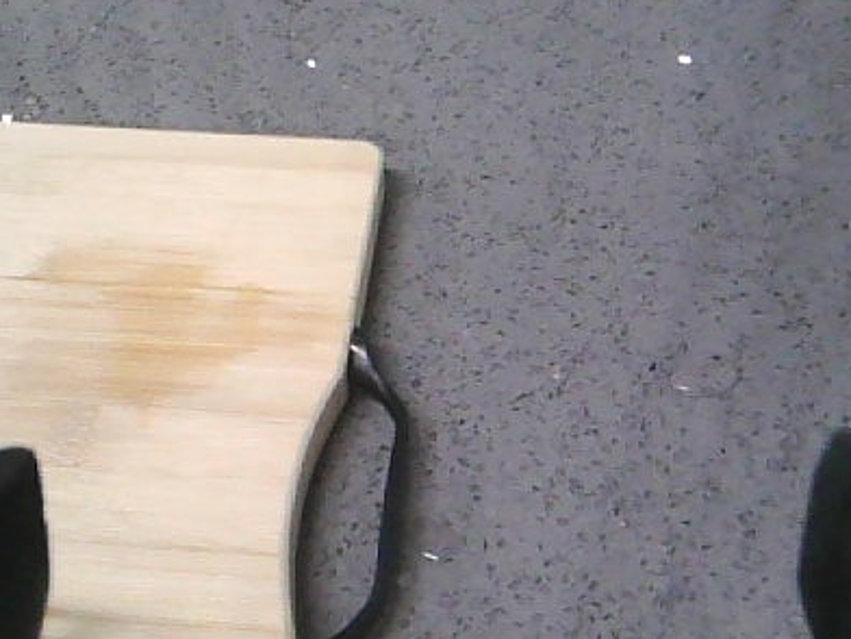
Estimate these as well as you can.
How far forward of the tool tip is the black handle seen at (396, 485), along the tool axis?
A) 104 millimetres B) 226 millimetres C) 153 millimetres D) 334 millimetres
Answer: C
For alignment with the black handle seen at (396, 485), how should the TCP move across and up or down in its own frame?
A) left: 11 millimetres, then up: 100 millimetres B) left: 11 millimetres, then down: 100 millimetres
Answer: B
